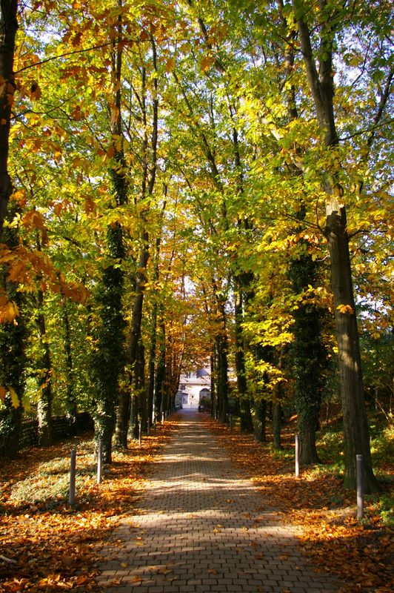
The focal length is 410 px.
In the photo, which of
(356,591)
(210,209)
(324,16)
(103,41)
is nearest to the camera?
(356,591)

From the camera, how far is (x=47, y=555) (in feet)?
16.6

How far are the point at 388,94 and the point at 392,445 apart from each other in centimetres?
997

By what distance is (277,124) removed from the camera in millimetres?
9914

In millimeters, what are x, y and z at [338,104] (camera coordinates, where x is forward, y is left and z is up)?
(11414, -3922, 5322)

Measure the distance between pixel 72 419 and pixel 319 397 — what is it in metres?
15.6

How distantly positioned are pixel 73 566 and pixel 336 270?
21.4 ft

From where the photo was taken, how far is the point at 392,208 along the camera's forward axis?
7.19m

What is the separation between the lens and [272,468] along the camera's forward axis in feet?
37.5

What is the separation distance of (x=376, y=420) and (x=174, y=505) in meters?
13.6

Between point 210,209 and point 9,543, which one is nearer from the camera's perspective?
point 9,543

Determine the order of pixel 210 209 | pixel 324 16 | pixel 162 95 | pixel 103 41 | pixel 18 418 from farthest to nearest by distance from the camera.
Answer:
pixel 162 95 → pixel 18 418 → pixel 210 209 → pixel 324 16 → pixel 103 41

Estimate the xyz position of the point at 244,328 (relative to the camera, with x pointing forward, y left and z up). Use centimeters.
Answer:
(1356, -158, -106)

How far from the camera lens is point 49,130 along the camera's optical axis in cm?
419

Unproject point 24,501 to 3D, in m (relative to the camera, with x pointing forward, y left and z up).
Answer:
(7.42, 3.11, -3.70)

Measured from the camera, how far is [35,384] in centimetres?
1794

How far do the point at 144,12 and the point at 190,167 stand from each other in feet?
48.3

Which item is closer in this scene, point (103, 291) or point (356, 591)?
point (356, 591)

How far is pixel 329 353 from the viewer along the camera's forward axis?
487 inches

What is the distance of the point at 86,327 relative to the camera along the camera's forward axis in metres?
12.8

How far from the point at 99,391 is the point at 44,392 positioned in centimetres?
692

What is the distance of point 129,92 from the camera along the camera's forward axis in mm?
16031
